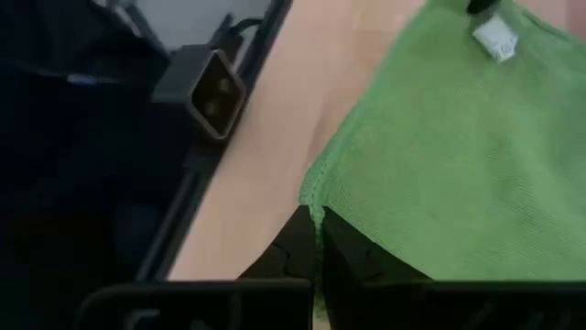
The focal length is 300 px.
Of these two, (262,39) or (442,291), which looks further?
(262,39)

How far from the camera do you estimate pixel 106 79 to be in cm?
24.2

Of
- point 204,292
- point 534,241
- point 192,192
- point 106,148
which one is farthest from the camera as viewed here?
point 106,148

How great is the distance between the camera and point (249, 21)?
9.90 inches

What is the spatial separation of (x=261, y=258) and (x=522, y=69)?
184 mm

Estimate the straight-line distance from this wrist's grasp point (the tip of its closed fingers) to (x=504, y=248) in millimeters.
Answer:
89

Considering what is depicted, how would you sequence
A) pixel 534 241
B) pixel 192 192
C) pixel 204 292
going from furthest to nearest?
pixel 192 192, pixel 534 241, pixel 204 292

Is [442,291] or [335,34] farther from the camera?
[335,34]

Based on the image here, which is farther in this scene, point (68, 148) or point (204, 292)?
point (68, 148)

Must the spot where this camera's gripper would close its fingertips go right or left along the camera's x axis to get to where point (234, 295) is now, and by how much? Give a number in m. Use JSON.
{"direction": "left", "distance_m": 0.017}

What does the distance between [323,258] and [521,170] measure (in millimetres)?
118

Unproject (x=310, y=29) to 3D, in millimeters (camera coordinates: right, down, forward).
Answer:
(14, -107, 232)

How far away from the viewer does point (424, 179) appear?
0.145 m

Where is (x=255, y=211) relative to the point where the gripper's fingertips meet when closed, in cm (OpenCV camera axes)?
(-3.3, 0.8, 6.5)

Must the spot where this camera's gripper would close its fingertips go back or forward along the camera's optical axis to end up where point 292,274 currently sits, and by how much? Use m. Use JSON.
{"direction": "back", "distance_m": 0.049}

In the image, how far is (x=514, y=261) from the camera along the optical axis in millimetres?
129

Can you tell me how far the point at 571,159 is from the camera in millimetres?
144

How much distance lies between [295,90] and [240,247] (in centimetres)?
11.2

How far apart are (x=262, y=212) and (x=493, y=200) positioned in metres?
0.118

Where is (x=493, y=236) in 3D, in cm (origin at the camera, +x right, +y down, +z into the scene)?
(9.1, 3.2, 13.4)

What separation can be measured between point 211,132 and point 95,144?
10.3 cm

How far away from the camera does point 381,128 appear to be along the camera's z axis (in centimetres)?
15.6

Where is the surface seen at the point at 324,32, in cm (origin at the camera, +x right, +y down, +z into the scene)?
(2.4, -10.3, 22.7)

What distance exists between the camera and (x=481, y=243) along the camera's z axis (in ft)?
0.436

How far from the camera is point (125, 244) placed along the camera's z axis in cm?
18.1

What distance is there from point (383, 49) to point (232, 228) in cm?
15.8

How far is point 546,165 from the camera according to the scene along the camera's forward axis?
144 millimetres
